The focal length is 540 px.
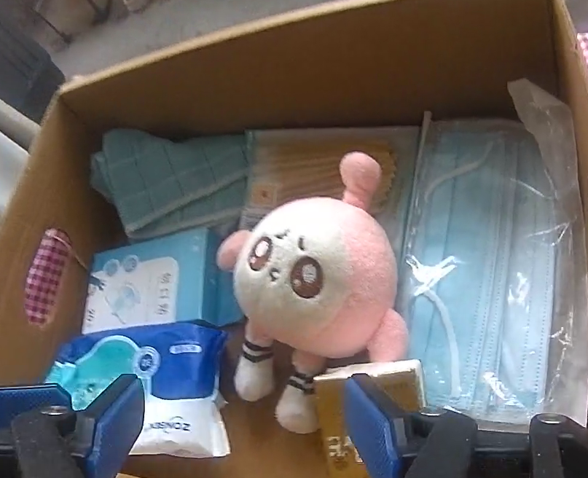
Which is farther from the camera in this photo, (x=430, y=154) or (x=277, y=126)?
(x=277, y=126)

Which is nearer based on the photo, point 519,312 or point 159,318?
point 519,312

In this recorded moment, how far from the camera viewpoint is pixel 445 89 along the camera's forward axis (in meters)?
0.337

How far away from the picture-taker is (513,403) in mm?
256

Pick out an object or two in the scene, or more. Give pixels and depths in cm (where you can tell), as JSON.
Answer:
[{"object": "blue wipes pack", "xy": [148, 379]}, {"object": "pink plush toy", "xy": [315, 284], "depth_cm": 27.5}, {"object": "teal cloth", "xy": [170, 175], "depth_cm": 40.7}, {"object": "gold tissue pack", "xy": [341, 444]}, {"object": "light blue box", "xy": [148, 291], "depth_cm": 38.1}]

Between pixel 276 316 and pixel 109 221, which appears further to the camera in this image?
pixel 109 221

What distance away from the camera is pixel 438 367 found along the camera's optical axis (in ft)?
0.915

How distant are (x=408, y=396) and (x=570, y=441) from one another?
0.576ft

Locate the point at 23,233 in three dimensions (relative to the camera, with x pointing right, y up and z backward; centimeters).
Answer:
(-19.7, 0.5, -36.4)

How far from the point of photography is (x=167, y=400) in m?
0.312

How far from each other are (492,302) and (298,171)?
161mm

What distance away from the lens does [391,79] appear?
0.339 m

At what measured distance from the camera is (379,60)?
1.076 feet

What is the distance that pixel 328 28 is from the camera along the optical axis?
314mm

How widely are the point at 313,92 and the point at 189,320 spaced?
175 millimetres

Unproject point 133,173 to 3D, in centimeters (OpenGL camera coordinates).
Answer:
(-12.5, 5.2, -41.2)

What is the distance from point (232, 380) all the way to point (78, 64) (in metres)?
1.643

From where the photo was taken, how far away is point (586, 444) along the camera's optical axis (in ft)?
0.254
